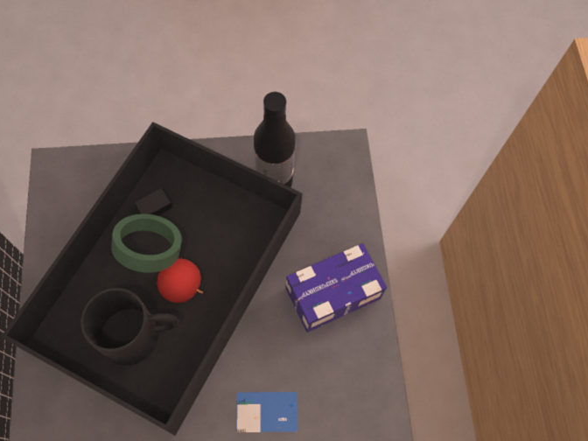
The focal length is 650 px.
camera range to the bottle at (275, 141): 89.4 cm
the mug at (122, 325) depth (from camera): 94.5 cm
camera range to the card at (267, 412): 91.0 cm
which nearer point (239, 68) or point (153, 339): point (153, 339)
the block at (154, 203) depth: 100.5 cm
